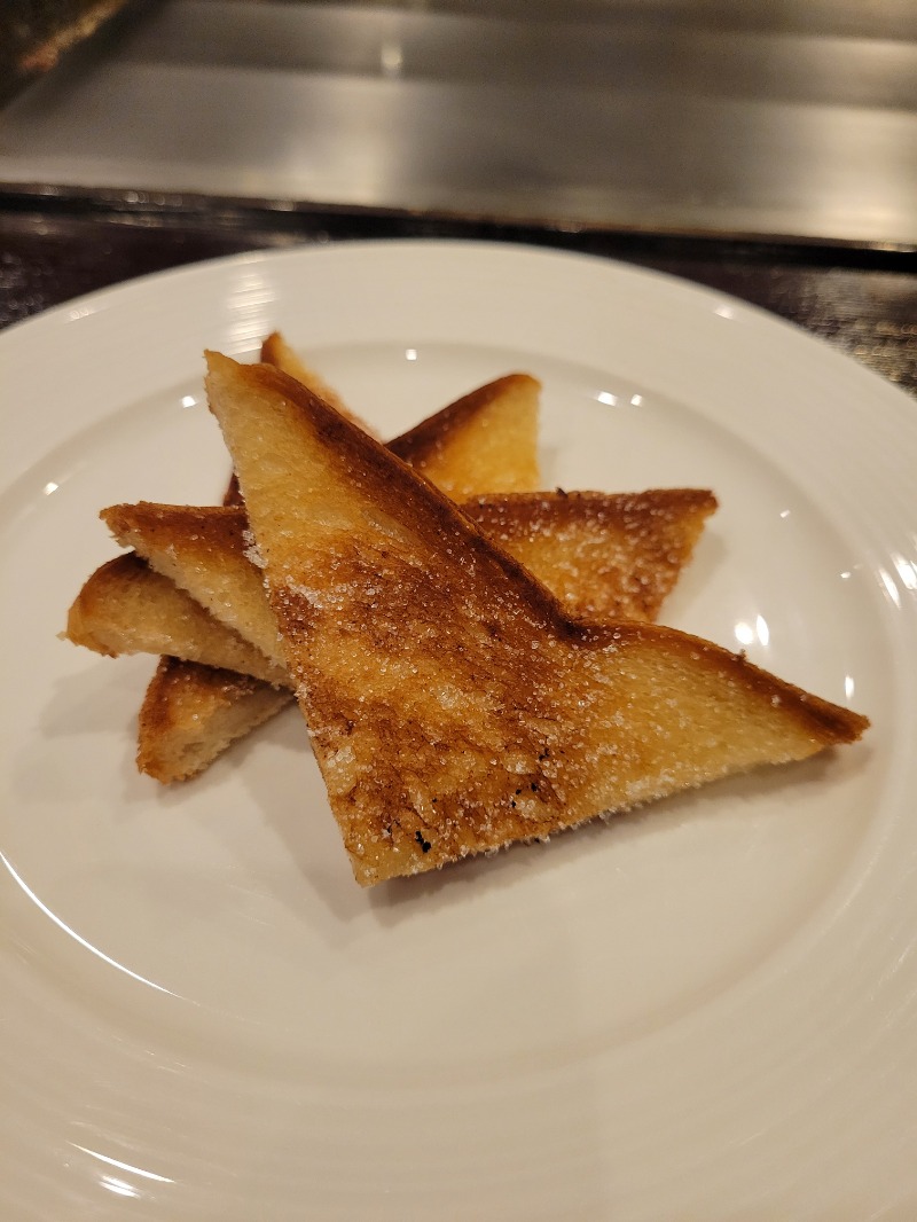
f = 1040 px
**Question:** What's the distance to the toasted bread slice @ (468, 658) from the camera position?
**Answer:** 17.2 cm

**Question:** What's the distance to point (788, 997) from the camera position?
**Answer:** 15.4 cm

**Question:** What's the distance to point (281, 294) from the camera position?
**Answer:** 25.1 cm

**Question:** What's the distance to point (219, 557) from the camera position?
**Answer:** 18.2 cm

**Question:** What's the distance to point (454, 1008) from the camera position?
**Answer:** 15.9 cm

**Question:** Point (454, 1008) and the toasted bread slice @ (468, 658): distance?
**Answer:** 5.4 cm

